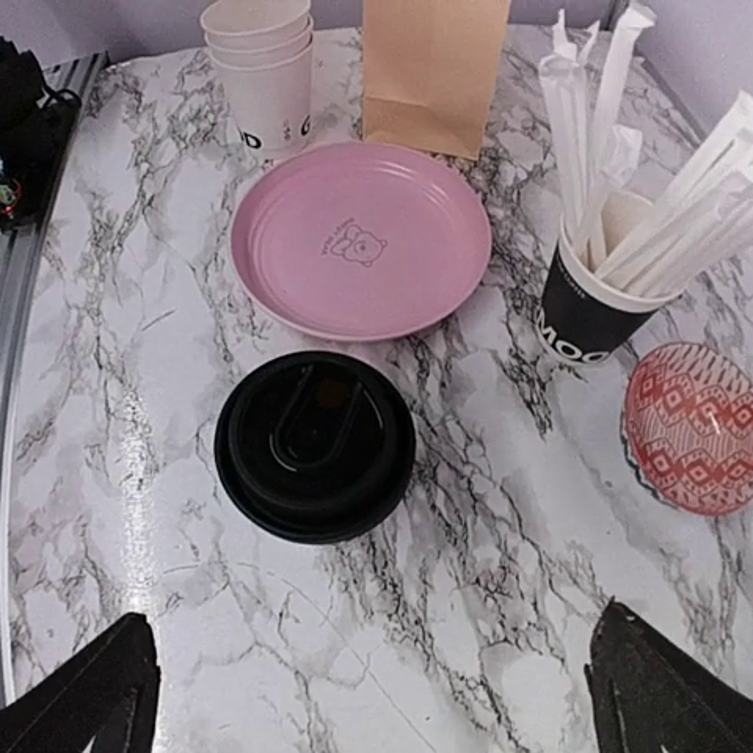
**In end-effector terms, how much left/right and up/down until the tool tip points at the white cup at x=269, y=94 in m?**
0.082 m left, 0.118 m up

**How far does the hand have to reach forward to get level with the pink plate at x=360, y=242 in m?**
0.357 m

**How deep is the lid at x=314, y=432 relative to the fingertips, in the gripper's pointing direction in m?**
0.131 m

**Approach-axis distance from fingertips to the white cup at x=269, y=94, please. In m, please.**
0.398 m

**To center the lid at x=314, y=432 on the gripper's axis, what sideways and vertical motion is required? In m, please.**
0.024 m left, 0.034 m down

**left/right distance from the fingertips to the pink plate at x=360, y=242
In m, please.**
0.007 m left

